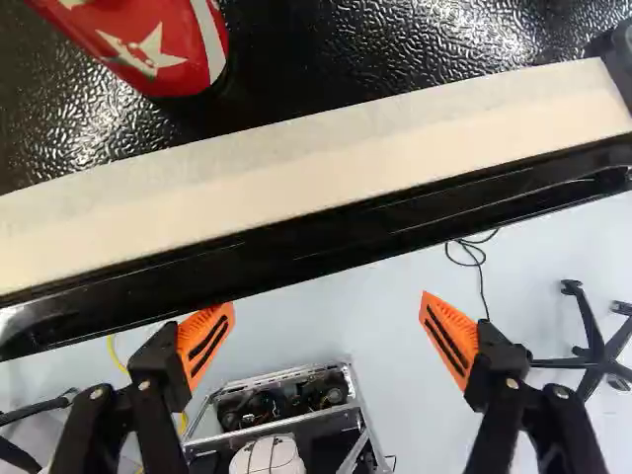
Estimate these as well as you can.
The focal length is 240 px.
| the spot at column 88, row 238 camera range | 12.5 cm. |
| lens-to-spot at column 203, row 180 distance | 12.7 cm. |
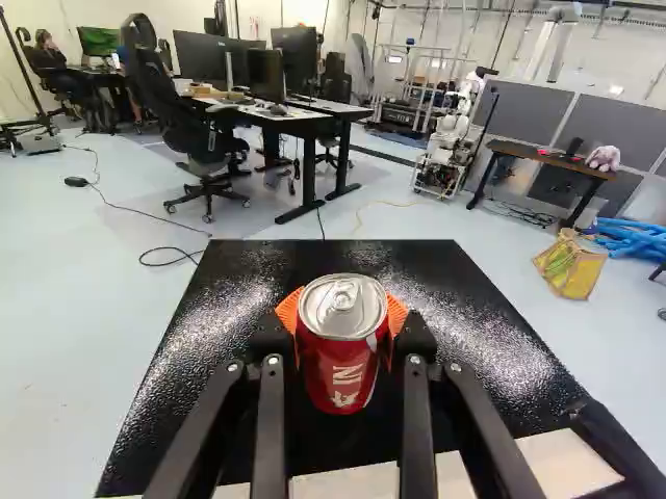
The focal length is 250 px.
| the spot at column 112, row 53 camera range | 309.5 cm. |
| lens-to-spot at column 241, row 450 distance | 20.7 cm. |
